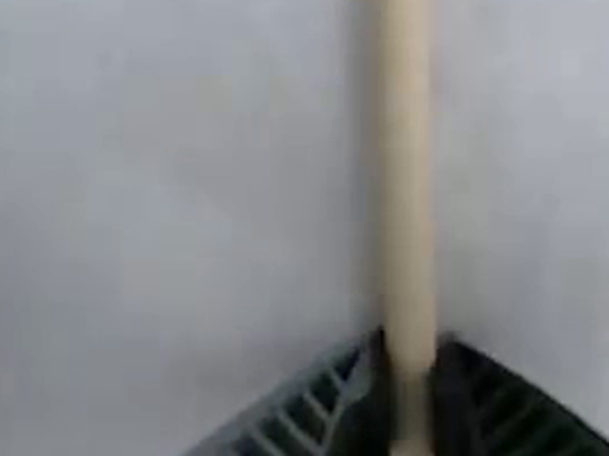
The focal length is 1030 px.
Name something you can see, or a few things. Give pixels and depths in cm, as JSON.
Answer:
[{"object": "wooden chopstick", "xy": [402, 92], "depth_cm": 11.6}]

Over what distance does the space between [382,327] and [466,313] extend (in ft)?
0.037

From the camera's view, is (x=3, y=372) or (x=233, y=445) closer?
(x=233, y=445)

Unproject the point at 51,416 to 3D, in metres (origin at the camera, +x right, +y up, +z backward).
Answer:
(-0.032, -0.024, -0.142)

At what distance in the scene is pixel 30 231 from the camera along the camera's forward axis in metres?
0.131

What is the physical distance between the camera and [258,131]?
12.1 centimetres

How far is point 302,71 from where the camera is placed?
11.8 centimetres

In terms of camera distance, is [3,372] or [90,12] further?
[3,372]

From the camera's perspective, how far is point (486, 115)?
116 millimetres

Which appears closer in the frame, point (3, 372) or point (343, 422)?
point (343, 422)

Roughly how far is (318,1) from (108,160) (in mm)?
32

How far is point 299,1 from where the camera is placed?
0.115 metres

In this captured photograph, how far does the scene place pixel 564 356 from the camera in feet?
0.415

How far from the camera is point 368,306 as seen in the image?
12.9 centimetres

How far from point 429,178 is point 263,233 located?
0.021m

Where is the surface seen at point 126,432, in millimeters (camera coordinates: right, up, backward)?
(-23, -27, -141)

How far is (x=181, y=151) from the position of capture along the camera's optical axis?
4.87 inches

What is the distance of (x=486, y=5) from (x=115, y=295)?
0.058m
